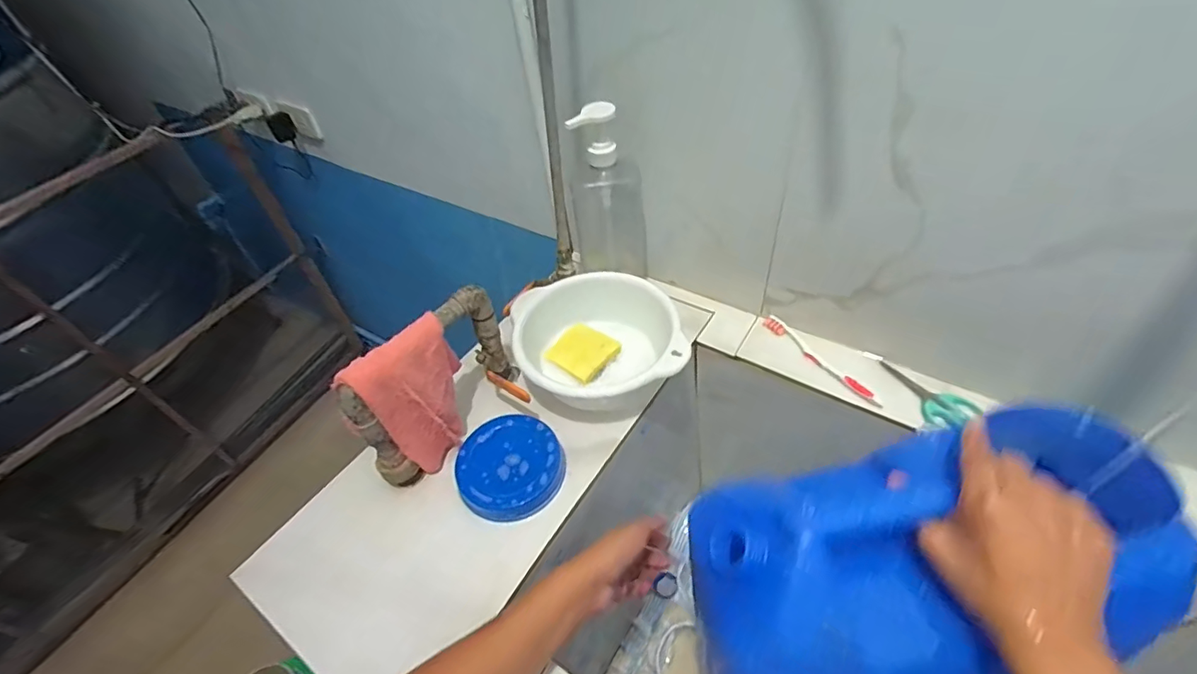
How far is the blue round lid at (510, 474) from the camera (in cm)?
57.9
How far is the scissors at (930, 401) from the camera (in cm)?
60.1
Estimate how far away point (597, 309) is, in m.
0.604
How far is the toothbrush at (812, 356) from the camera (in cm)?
65.0
